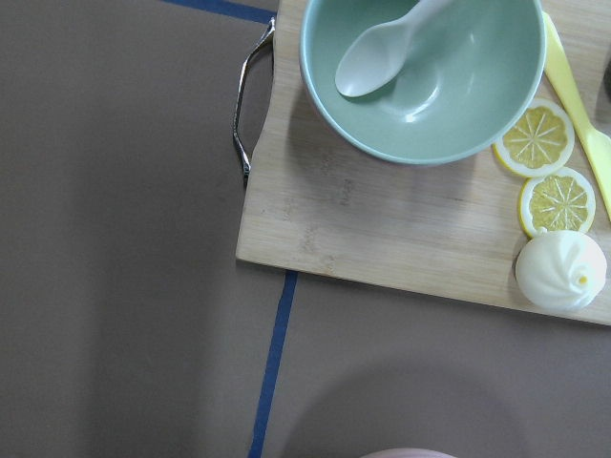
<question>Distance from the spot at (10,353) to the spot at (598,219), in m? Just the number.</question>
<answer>0.450</answer>
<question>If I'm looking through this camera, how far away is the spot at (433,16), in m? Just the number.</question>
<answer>0.265</answer>
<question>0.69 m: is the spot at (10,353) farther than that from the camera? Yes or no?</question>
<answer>No.</answer>
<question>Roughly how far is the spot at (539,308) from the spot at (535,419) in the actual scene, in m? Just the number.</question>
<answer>0.090</answer>
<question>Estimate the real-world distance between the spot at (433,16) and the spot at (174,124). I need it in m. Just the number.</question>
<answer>0.189</answer>
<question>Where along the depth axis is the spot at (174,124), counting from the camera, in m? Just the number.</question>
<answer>0.321</answer>
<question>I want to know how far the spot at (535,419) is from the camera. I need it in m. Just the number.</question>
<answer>0.344</answer>
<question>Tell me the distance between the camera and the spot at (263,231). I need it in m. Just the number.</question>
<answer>0.318</answer>
